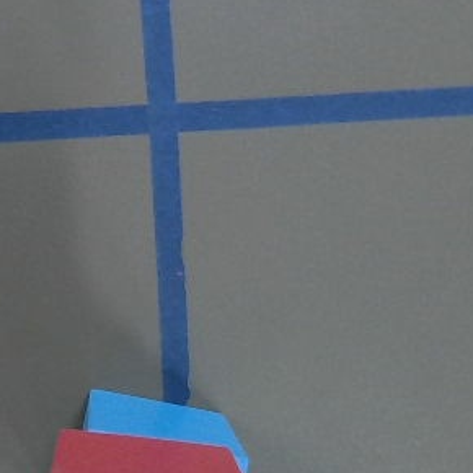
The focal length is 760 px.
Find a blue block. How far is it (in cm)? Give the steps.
Pixel: (114, 411)
Opposite edges: (88, 404), (241, 446)
Size in pixels = √((241 - 88)² + (446 - 404)²) = 159 px
Actual size ≈ 5.2 cm
Depth = focal length × actual size / size in pixels = 760 × 5.2 / 159 = 24.9 cm
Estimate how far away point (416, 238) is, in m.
0.27
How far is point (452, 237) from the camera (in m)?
0.27
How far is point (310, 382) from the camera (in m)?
0.27
